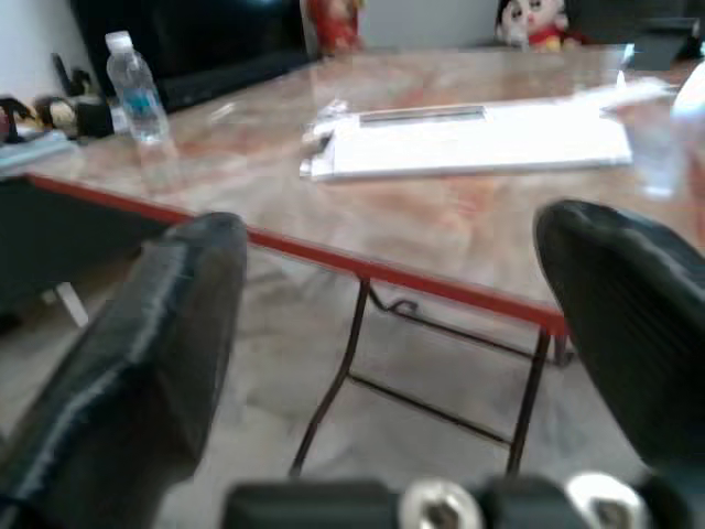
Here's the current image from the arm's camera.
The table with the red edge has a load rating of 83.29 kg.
Operator: Say the depth of the spot at (449, 268). Give it in cm. Digits only.
Robot: 27.3
Operator: How far does the camera sit from the point at pixel (463, 141)? Give it in cm. Digits only.
Robot: 41.8
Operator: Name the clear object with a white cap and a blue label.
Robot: A plastic bottle
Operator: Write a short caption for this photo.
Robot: Robot gripper facing a marble-patterned folding table
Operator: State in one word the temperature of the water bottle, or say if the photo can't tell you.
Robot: Unknown
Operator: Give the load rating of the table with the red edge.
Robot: The table's load rating is 83.29 kg.
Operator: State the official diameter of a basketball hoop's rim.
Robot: A regulation basketball rim is 18 inches (about 46 cm) in diameter.
